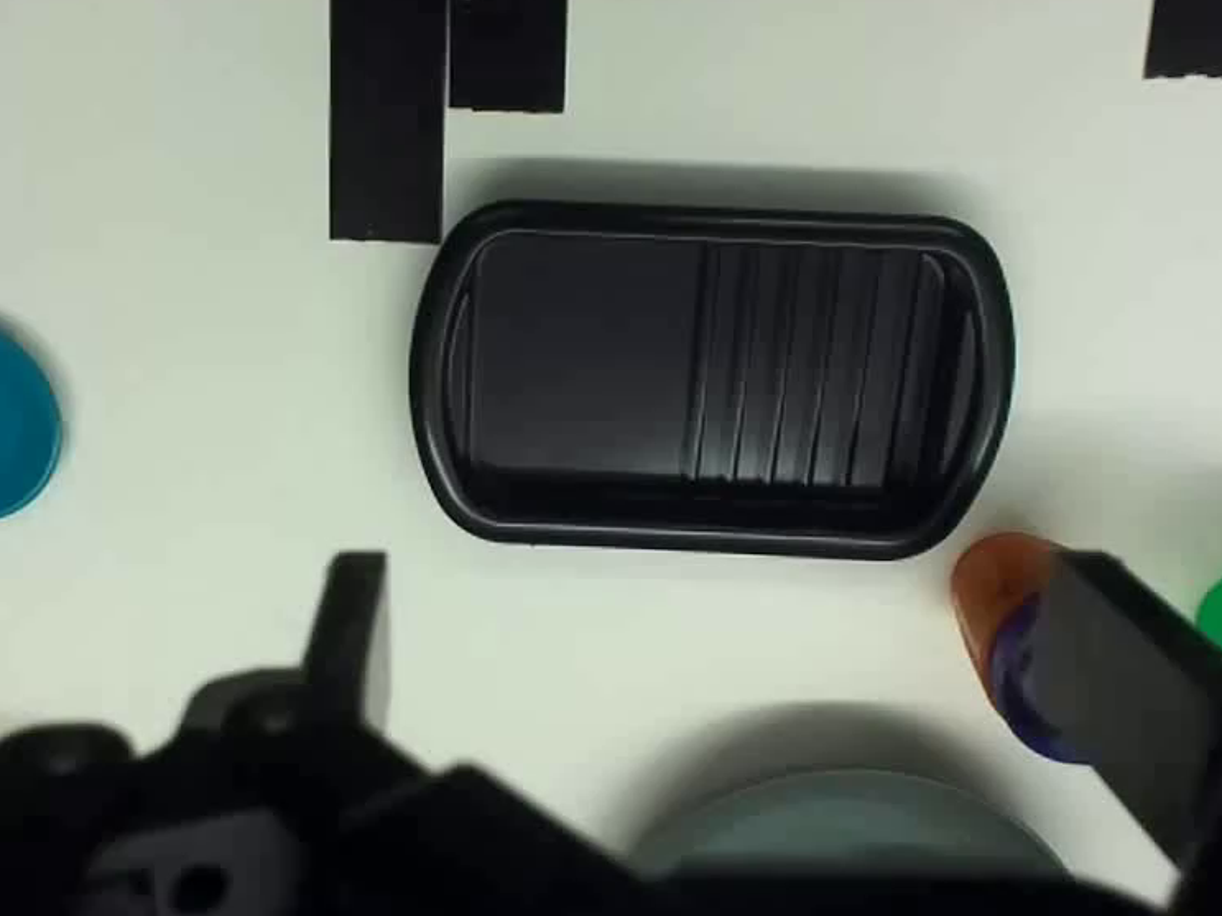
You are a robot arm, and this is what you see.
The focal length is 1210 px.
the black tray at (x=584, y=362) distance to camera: 54.6 centimetres.
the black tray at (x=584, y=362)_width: 15.2 centimetres.
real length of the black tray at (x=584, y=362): 25.6 centimetres.
